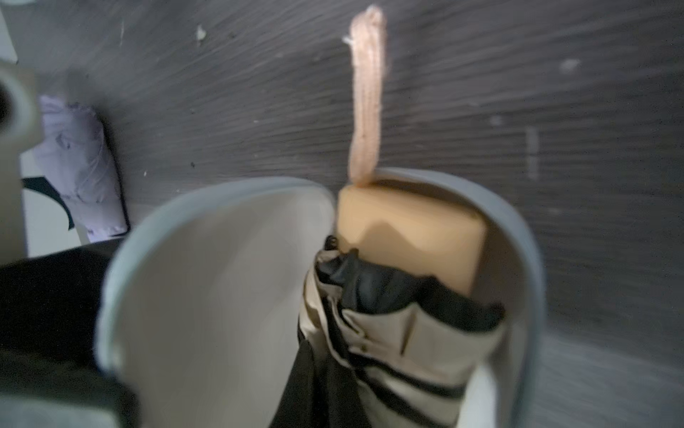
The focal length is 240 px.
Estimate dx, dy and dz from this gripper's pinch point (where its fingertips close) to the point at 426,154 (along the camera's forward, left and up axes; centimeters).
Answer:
(0.2, -3.9, 7.4)

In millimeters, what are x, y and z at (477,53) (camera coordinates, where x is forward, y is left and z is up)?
(81, -50, 51)

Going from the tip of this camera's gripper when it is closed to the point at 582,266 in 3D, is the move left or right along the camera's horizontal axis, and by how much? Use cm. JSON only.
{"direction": "right", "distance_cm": 8.4}

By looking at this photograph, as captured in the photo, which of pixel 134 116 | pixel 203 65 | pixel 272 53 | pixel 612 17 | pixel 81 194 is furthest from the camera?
pixel 81 194

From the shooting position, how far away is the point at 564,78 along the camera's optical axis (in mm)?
72

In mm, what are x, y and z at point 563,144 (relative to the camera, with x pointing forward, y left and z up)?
(75, -74, 21)

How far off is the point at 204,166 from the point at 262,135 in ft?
0.228

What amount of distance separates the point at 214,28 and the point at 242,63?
0.030m

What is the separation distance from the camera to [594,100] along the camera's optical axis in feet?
0.228

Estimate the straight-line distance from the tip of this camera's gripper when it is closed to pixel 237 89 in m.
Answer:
0.144

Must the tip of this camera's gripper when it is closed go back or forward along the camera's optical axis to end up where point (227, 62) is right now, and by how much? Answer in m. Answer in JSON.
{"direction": "forward", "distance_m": 0.050}

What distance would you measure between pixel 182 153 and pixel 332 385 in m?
0.202

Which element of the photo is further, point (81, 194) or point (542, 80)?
point (81, 194)

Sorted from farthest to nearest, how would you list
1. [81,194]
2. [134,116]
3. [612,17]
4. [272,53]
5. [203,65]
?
[81,194] > [134,116] > [203,65] > [272,53] > [612,17]

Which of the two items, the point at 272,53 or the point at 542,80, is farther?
the point at 272,53

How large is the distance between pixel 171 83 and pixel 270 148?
10.9 centimetres

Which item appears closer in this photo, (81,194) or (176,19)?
(176,19)

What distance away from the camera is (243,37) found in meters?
0.134

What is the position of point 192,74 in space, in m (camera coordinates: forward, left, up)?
(0.166, 0.095, 0.092)

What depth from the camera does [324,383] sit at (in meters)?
0.069

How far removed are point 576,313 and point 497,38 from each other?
0.092 m

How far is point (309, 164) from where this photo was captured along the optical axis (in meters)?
0.131

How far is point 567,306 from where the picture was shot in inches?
3.35

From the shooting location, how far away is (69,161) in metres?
0.255

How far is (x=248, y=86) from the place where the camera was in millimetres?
141

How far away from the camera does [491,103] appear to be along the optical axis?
8.2cm
